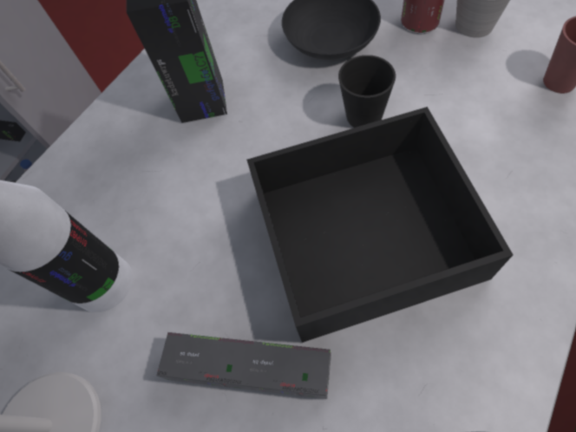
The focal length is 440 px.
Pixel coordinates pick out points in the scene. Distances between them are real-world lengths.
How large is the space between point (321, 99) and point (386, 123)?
0.548 feet

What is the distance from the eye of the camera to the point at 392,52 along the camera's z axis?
725mm

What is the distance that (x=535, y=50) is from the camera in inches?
27.34

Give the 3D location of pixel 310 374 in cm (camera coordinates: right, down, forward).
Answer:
(2.5, 16.8, 47.3)

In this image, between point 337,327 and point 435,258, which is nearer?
point 337,327

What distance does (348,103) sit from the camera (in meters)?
0.613

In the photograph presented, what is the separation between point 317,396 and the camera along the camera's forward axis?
0.474 metres

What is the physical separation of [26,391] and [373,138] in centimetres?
51.4

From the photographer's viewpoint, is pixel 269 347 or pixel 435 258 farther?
pixel 435 258

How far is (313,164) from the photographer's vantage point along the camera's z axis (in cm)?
59.5

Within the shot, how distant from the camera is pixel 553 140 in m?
0.615

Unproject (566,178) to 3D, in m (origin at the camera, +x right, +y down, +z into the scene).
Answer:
(0.381, -0.052, 0.586)

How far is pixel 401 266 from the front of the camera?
553mm

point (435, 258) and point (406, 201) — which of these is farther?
point (406, 201)

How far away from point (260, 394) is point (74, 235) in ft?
0.867

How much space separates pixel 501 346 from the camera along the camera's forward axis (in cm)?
50.0

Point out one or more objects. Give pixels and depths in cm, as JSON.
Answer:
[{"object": "bin", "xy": [373, 222], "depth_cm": 58.5}]

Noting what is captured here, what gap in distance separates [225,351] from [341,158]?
28.9 centimetres
